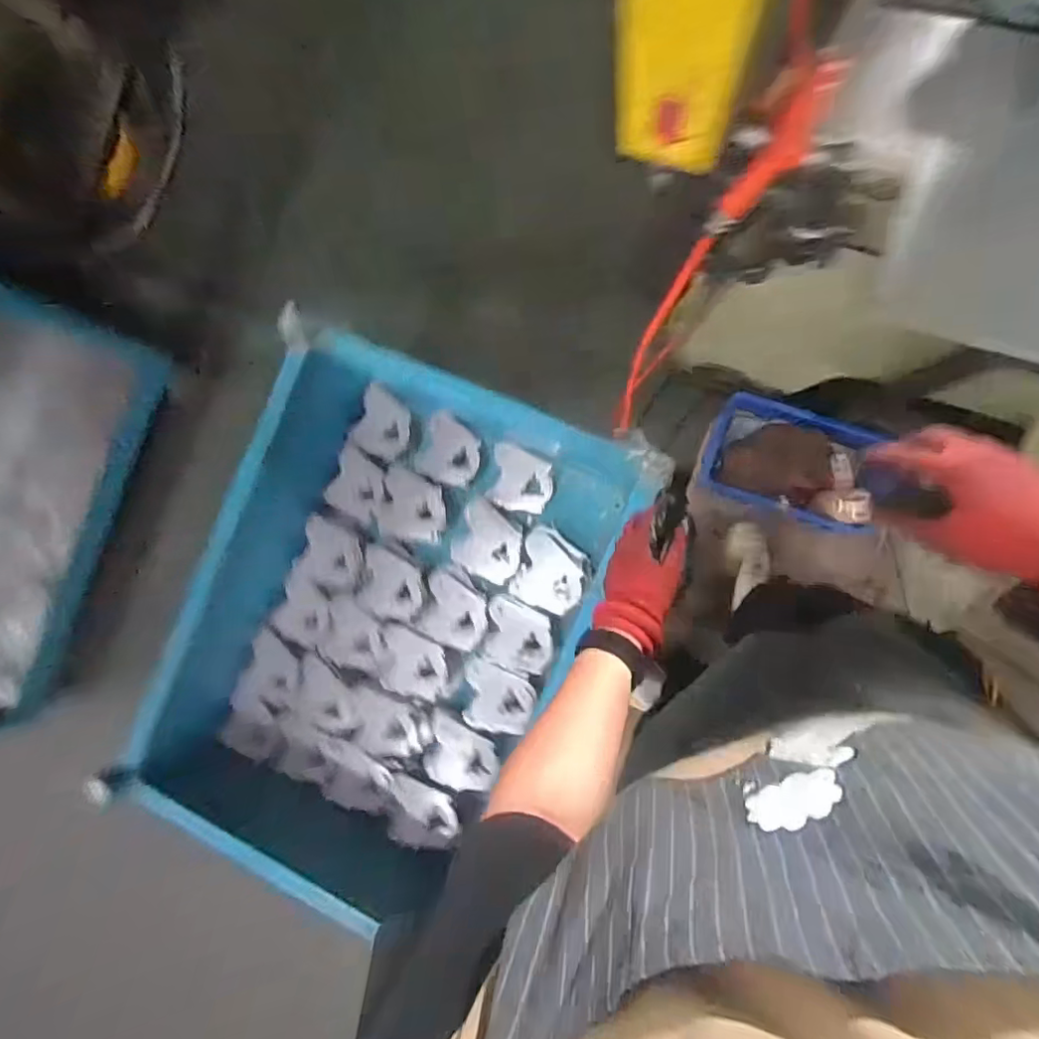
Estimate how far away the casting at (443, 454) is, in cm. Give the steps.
Edge pixels: (456, 418), (435, 482)
Real size ≈ 14.6 cm
Size in pixels = √((456 − 435)² + (482 − 418)²) = 67 px
Focal length ≈ 590 px
Depth = focal length × real size ÷ size in pixels = 590 × 14.6 ÷ 67 = 128.6 cm
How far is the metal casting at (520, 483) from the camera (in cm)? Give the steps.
Edge pixels: (514, 443), (514, 512)
Real size ≈ 15.2 cm
Size in pixels = 512 − 443 = 69 px
Depth = focal length × real size ÷ size in pixels = 590 × 15.2 ÷ 69 = 130.0 cm
